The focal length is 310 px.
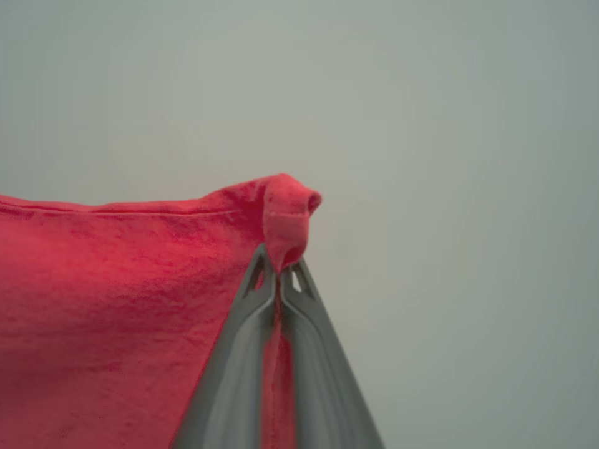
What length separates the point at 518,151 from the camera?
1.284 ft

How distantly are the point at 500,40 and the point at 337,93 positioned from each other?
0.677 feet

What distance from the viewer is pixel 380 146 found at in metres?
0.398

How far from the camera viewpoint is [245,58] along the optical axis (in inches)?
15.53

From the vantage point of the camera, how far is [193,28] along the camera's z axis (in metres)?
0.400

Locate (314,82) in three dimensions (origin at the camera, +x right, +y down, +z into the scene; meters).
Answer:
(0.018, -0.183, 0.398)

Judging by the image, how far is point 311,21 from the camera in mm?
396

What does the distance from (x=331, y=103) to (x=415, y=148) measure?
4.72 inches

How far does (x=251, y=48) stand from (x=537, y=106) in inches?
14.22

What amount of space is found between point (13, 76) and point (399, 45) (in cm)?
53.1

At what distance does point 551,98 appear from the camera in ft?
1.289

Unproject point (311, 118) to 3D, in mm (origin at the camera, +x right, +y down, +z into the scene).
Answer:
(15, -137, 399)

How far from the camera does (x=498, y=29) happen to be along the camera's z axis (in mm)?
390

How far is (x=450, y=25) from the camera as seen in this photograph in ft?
1.273

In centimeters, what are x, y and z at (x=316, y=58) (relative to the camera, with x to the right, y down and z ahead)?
(2.2, -21.3, 39.7)

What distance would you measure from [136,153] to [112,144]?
0.034 metres

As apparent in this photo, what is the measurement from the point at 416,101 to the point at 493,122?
0.309 ft

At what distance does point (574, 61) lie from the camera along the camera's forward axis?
396 mm
